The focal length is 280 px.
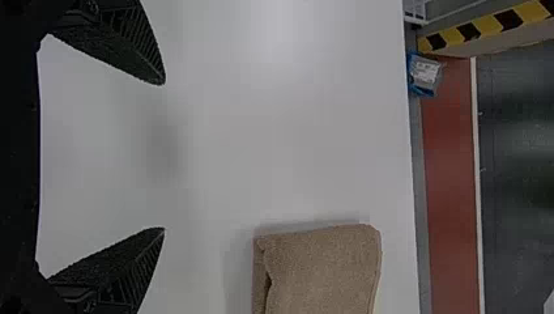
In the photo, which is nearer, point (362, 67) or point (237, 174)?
point (237, 174)

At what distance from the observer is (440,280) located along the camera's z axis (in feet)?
7.208

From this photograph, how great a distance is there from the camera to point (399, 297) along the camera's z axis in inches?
17.26

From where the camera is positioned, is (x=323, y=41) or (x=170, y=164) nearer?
(x=170, y=164)

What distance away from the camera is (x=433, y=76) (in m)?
1.784

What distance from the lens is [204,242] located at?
0.261 m

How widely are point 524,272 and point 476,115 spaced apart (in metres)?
2.258

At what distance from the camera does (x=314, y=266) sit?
303mm

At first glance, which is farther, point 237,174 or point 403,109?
point 403,109

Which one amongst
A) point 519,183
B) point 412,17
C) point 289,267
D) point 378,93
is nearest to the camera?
point 289,267

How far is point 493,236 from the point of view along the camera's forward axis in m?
2.808

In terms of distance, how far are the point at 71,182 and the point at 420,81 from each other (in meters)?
1.990

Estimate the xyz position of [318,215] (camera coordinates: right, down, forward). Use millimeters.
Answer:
(49, 72, 341)

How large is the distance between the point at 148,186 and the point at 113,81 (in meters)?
0.087

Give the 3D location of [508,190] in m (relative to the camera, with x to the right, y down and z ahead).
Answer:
(2.528, 0.378, 3.055)

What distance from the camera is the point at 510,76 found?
3028mm

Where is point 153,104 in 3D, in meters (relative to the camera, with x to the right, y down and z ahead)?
(-0.103, -0.043, 0.235)

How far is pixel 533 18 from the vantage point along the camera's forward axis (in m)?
1.464

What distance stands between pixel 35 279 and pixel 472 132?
3.025m

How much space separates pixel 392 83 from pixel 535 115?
14.469 feet

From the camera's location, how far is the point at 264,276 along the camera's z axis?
0.934ft

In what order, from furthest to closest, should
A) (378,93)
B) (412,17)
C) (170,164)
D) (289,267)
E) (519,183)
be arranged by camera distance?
1. (519,183)
2. (412,17)
3. (378,93)
4. (289,267)
5. (170,164)

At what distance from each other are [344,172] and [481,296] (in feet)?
10.510
